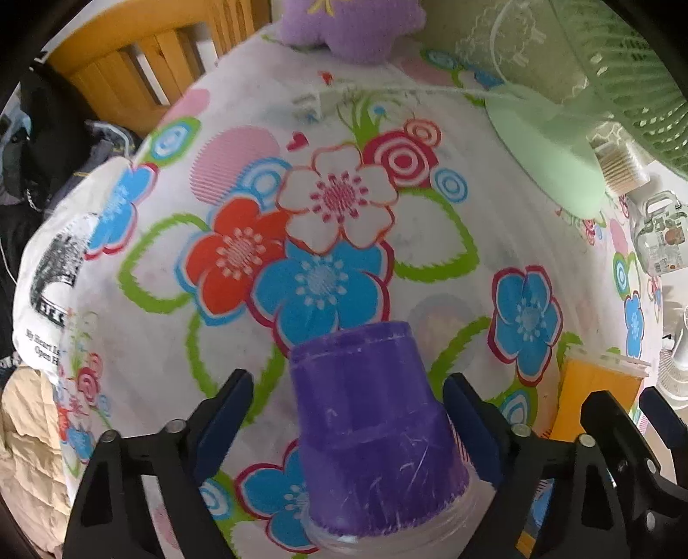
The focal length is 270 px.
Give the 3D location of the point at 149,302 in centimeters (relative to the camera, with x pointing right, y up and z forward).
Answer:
(-11.8, -0.2, 12.7)

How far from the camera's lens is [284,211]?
0.142 meters

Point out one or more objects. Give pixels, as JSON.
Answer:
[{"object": "purple cup", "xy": [370, 430]}]

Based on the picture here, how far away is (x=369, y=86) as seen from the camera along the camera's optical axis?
0.544 ft

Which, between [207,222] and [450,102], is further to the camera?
[450,102]

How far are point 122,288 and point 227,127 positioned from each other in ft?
0.437

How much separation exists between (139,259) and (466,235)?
0.209 metres

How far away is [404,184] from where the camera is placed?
0.153 m

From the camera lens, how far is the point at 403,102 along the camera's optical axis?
0.545 ft

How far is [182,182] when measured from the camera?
0.139 metres

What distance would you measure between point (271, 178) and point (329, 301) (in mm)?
84

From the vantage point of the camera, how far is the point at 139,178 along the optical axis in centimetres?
13.6

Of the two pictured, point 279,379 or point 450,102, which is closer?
point 279,379

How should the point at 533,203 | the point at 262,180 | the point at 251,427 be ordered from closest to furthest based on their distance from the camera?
the point at 251,427 → the point at 262,180 → the point at 533,203

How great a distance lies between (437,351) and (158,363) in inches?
6.37

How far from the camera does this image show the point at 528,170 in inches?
6.61

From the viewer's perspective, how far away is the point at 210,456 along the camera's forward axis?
0.068 m

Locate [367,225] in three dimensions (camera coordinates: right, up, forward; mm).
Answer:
(12, 42, 146)
